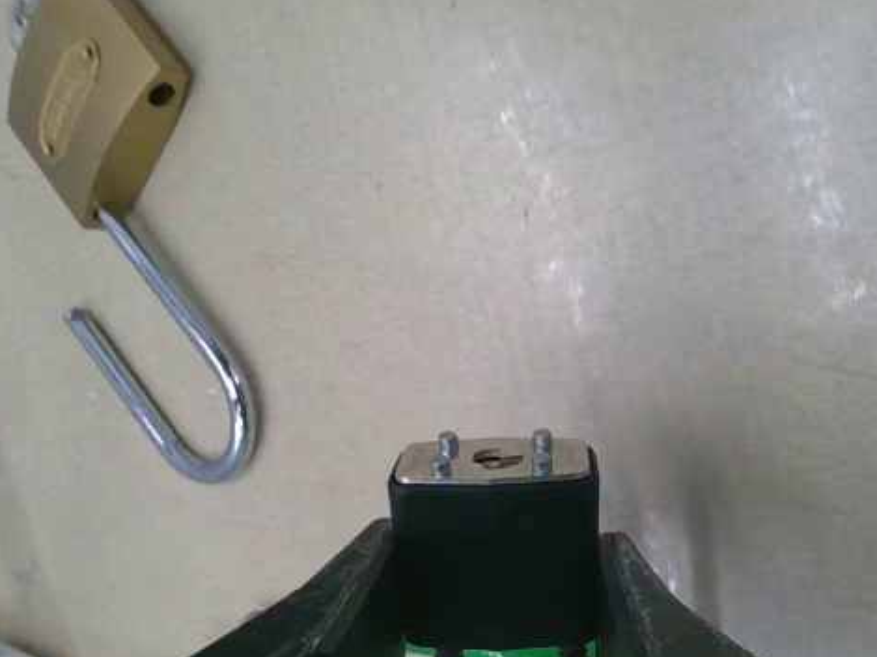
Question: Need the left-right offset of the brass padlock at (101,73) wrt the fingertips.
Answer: 10.9 centimetres to the left to line up with the brass padlock at (101,73).

